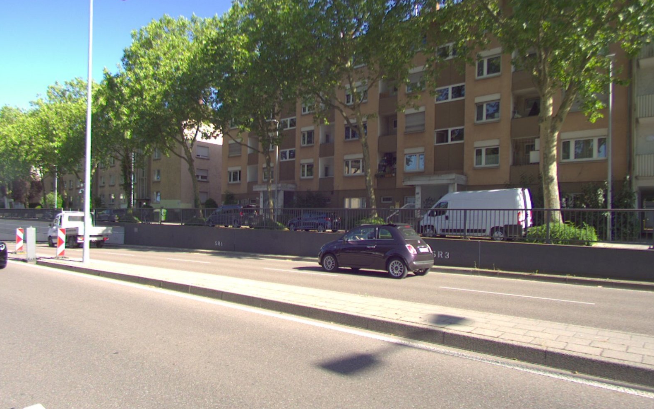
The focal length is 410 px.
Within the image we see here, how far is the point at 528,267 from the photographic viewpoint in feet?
41.3

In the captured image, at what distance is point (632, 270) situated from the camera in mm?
11143

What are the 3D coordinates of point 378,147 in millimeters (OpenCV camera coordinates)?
(3764, -4144, 31375)

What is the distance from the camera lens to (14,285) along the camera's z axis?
895 cm

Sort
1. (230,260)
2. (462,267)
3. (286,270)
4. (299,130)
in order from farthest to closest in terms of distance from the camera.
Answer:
(299,130) → (230,260) → (286,270) → (462,267)

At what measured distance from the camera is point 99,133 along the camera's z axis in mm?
38212

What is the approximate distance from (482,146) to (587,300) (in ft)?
64.3

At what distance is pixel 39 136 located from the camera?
47.0 meters

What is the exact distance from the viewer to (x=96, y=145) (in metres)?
38.4

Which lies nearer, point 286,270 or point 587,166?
point 286,270

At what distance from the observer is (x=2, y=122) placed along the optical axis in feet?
205

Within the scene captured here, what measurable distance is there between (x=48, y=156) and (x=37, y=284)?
44.1 metres

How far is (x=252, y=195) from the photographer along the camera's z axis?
39889 mm

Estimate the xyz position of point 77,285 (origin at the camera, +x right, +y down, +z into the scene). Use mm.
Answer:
(-5761, 1807, 9102)

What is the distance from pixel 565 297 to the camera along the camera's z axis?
28.5 ft

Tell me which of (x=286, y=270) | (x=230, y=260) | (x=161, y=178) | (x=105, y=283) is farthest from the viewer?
(x=161, y=178)

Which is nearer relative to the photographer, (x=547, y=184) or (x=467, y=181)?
(x=547, y=184)

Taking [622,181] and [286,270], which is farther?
[622,181]

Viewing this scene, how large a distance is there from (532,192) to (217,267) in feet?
60.6

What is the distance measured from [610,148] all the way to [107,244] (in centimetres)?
2961

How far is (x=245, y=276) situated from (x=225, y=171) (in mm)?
33102

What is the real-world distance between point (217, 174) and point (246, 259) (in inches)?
1396

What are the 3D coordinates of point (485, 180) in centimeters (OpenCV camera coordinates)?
(978, -143, 2651)
